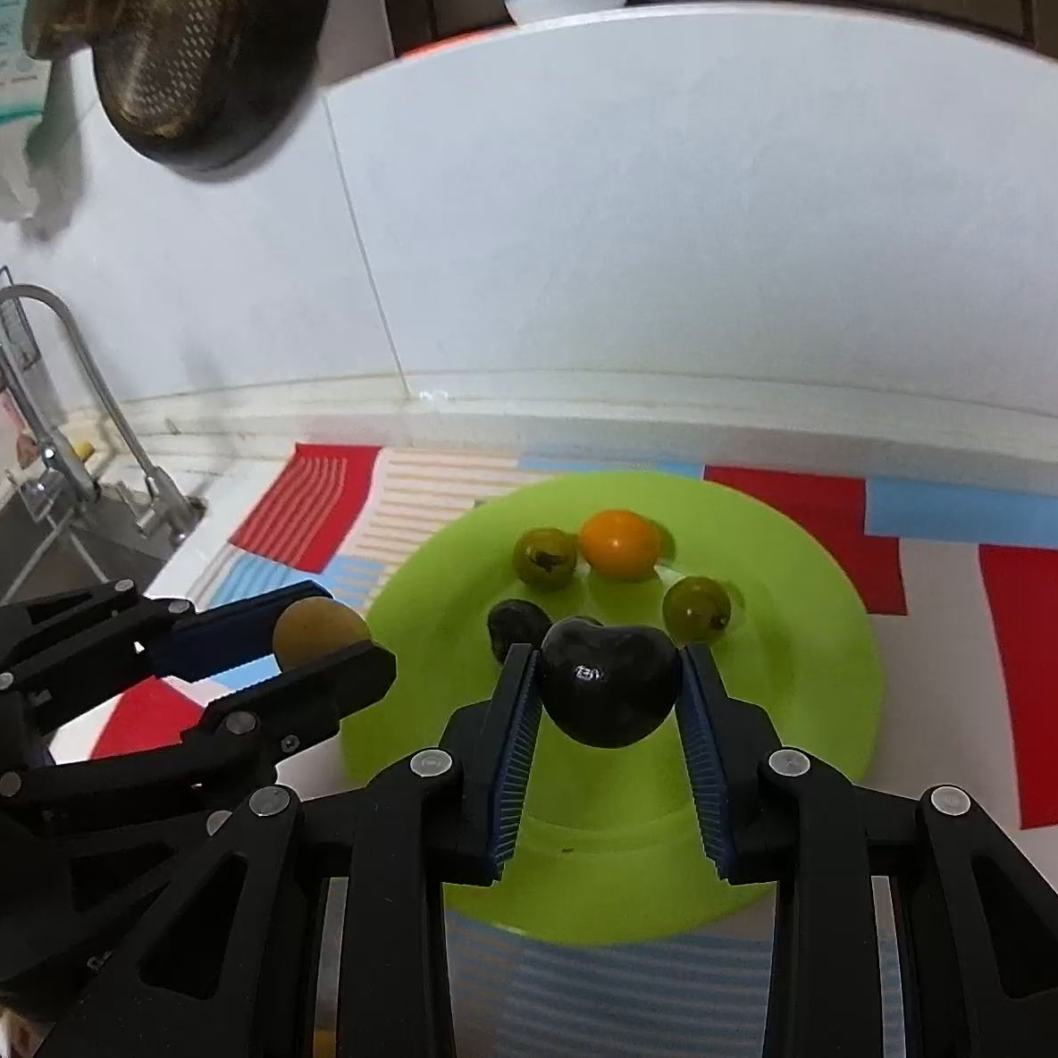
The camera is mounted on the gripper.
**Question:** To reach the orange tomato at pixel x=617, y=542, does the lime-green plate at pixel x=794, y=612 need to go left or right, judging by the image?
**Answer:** left

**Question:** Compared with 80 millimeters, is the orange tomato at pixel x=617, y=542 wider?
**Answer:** no

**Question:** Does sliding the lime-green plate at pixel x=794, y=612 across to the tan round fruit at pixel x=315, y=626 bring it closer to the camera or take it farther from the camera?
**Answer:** closer

